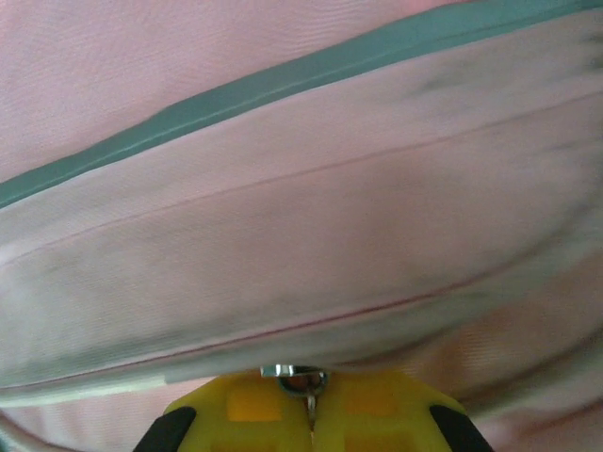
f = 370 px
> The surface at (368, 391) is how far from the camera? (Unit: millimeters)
About 69mm
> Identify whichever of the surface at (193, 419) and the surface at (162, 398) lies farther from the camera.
The surface at (162, 398)
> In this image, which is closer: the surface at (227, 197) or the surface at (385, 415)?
The surface at (385, 415)
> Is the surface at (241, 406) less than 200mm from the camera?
Yes
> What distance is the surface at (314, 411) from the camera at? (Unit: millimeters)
About 62mm
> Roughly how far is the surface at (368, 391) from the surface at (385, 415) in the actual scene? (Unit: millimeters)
About 9mm
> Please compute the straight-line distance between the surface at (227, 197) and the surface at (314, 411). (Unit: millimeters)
About 64mm
